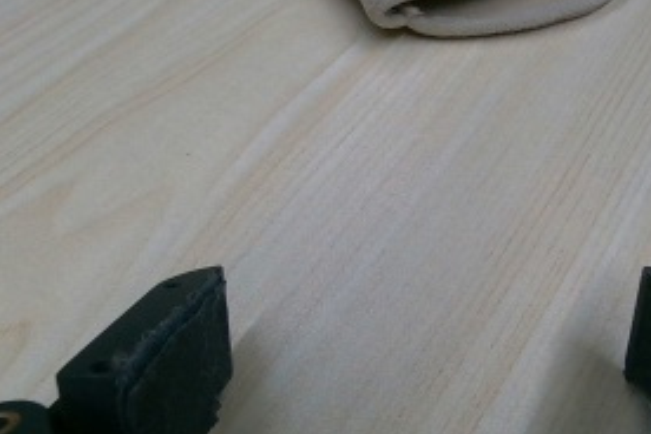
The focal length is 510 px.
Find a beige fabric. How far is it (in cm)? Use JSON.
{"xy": [442, 8], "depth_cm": 15.1}
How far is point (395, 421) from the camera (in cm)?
10.2
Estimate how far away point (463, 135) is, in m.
0.135
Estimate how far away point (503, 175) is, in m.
0.129
